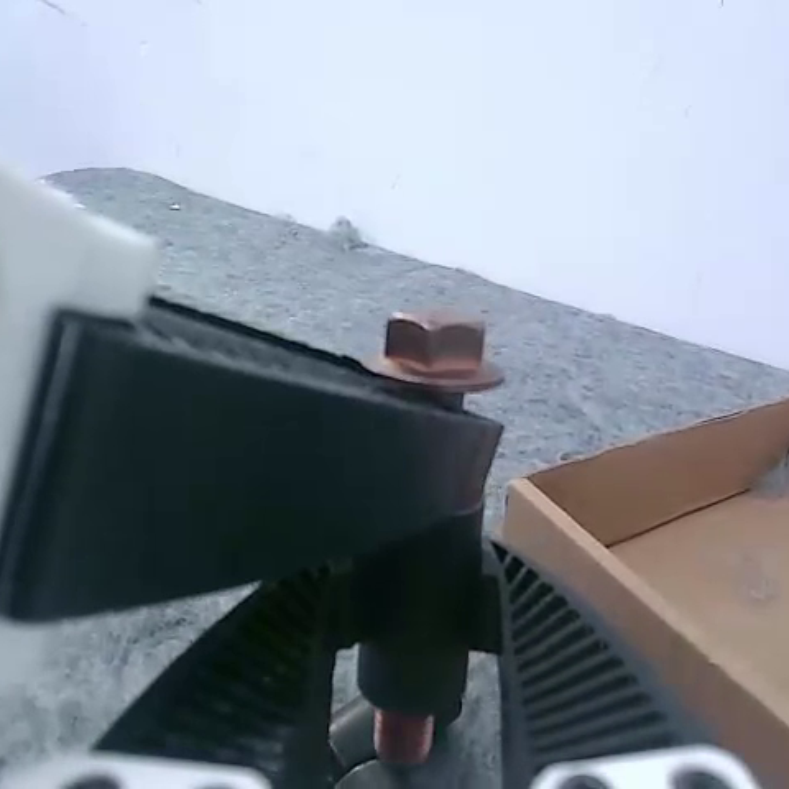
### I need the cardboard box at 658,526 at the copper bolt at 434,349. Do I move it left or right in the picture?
left

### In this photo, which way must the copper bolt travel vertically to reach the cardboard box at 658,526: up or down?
down

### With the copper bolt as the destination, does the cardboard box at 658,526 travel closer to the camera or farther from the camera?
closer

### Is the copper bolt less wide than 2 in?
yes

